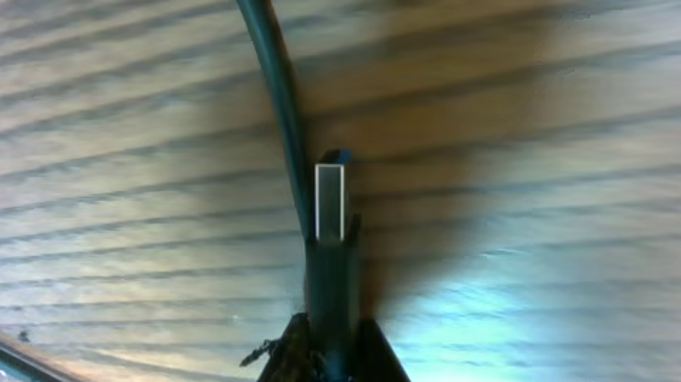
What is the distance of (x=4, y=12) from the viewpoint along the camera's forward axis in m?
0.081

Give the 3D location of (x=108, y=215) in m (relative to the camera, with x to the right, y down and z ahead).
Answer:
(-0.050, 0.005, 0.100)

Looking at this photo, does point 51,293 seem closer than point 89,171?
No

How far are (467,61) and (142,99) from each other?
0.058 meters

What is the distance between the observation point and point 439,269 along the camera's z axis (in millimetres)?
91

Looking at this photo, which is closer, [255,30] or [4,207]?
[255,30]

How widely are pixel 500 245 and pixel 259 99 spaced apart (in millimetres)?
52

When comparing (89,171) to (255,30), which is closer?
(255,30)

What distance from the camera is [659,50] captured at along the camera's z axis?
6.5 cm

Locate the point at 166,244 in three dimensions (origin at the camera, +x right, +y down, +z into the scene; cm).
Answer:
(-3.8, 1.2, 10.1)

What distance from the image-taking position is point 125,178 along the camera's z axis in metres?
0.094

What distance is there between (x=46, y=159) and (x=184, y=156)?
0.032 m

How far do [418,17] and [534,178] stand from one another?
0.034m

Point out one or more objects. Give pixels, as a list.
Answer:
- black cord (259, 47)
- cable plug (333, 208)

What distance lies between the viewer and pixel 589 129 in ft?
0.239

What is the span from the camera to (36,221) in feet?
0.344

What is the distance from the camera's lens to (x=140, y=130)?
0.289 feet

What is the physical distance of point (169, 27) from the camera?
77 mm
